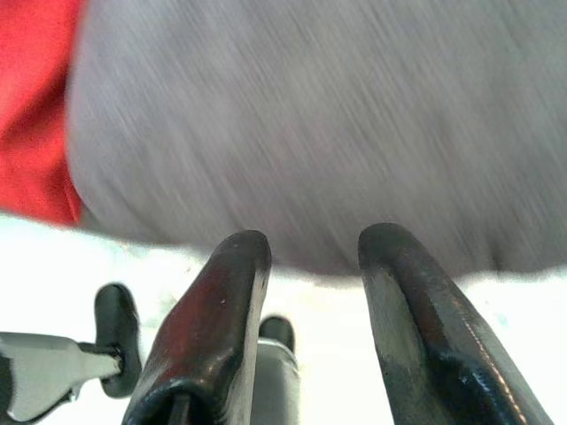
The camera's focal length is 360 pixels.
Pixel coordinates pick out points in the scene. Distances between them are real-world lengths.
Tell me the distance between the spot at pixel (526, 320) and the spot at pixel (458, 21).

Straight line: 68.4 cm.

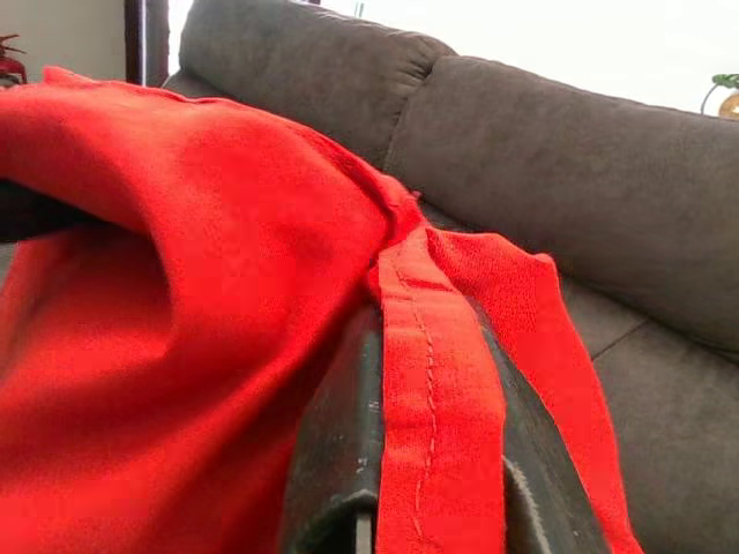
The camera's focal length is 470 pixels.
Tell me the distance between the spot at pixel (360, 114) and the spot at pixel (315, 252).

Straight line: 70.4 cm.

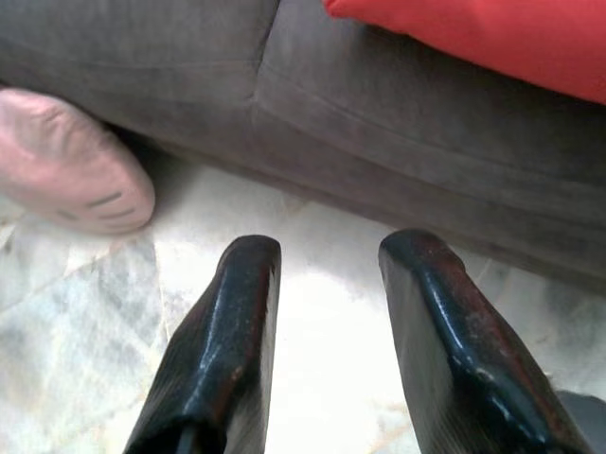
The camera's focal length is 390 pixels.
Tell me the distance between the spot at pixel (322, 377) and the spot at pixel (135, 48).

Straight line: 55.0 cm.

